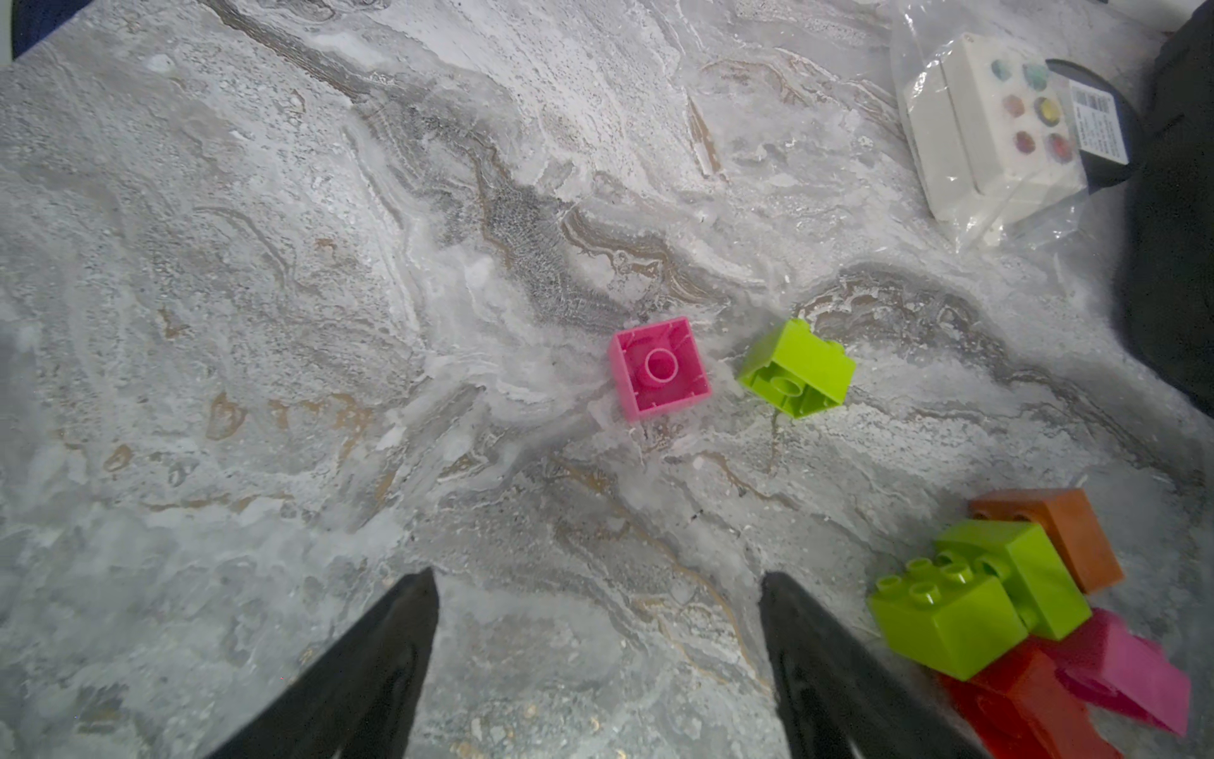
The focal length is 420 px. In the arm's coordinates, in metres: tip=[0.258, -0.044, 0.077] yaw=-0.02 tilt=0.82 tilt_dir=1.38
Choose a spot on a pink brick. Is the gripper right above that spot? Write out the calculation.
Pink brick: at (659, 369)
Spot straight below the gripper: (566, 565)
Offset right in the image ≈ 0.035 m
Offset up in the image ≈ 0.071 m
Image right, in the arm's axes = (cos(yaw), sin(yaw)) = (cos(-0.02), sin(-0.02)) = (1.000, -0.020)
Image up, in the arm's axes = (-sin(yaw), cos(yaw)) = (0.020, 1.000)
Move = offset right × image right + offset up × image up = 0.035 × (1.000, -0.020) + 0.071 × (0.020, 1.000) = (0.036, 0.070) m
New position = tip + move = (0.258, -0.044) + (0.036, 0.070) = (0.294, 0.026) m
Length of the move = √(0.036² + 0.070²) = 0.079 m
Lined up (within 0.02 m)? 0.079 ≥ 0.02, so no
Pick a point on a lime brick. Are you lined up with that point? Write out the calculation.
Lime brick: at (797, 369)
Spot straight below the gripper: (566, 565)
Offset right in the image ≈ 0.085 m
Offset up in the image ≈ 0.067 m
Image right, in the arm's axes = (cos(yaw), sin(yaw)) = (cos(-0.02), sin(-0.02)) = (1.000, -0.020)
Image up, in the arm's axes = (-sin(yaw), cos(yaw)) = (0.020, 1.000)
Move = offset right × image right + offset up × image up = 0.085 × (1.000, -0.020) + 0.067 × (0.020, 1.000) = (0.086, 0.065) m
New position = tip + move = (0.258, -0.044) + (0.086, 0.065) = (0.344, 0.021) m
Length of the move = √(0.086² + 0.065²) = 0.108 m
Lined up (within 0.02 m)? 0.108 ≥ 0.02, so no
